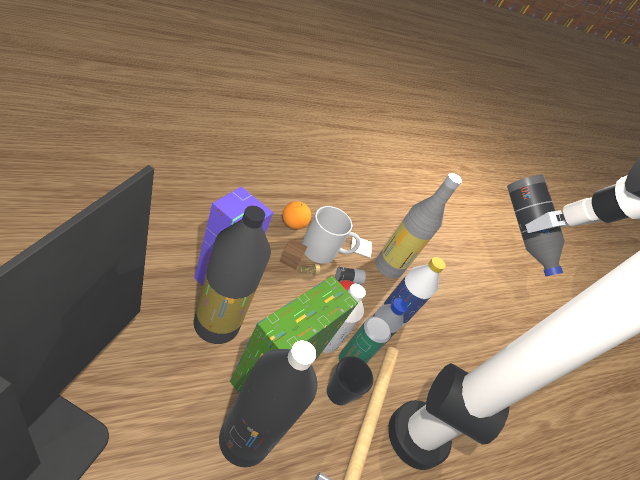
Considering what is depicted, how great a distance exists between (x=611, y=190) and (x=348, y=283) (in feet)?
1.628

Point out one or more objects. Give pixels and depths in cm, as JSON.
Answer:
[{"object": "bottle", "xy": [417, 287], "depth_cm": 90.0}]

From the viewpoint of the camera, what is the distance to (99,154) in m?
1.025

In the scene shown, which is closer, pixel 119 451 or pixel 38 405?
pixel 38 405

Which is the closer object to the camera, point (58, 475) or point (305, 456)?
point (58, 475)

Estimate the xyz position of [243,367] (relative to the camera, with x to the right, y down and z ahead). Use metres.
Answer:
(-0.125, 0.208, 0.728)

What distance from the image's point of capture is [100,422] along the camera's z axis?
671mm

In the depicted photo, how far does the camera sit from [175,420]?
2.353 feet

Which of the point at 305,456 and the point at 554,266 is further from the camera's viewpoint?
the point at 554,266

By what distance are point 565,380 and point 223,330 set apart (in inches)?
32.41

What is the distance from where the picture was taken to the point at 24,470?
0.575 m

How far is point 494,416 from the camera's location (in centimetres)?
67.8

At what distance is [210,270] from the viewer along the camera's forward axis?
70.1cm

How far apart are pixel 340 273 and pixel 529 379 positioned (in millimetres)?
489

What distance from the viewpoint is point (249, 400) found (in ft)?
1.863

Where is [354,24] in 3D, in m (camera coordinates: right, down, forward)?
(0.159, -0.994, 2.062)

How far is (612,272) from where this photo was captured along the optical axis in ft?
1.600

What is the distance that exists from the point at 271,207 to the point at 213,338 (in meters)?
0.399
